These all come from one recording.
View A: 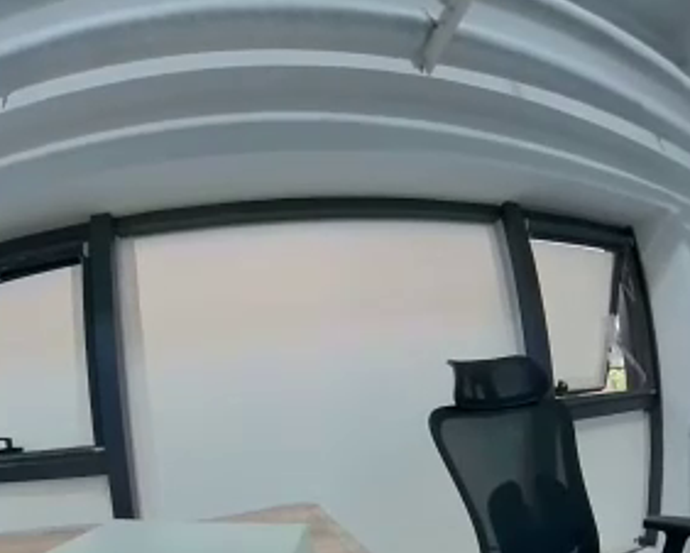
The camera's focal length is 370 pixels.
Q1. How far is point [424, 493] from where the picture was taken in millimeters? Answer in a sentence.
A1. That's 1258 mm.

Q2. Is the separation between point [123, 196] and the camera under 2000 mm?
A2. Yes.

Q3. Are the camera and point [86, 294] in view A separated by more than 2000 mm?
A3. No.

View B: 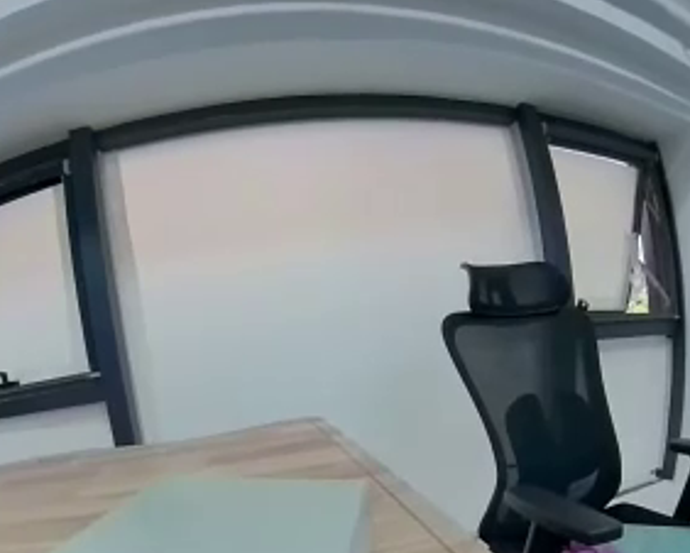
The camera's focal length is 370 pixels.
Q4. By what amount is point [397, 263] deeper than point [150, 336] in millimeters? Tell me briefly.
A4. Around 259 mm, I think.

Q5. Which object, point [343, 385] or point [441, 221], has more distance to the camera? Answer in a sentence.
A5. Point [441, 221] sits farther back.

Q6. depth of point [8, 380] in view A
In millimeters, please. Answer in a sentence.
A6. The depth is 961 mm.

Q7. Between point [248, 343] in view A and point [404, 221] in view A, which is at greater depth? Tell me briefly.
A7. Point [404, 221] in view A.

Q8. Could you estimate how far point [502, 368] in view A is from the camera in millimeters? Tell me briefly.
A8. Around 1130 mm.

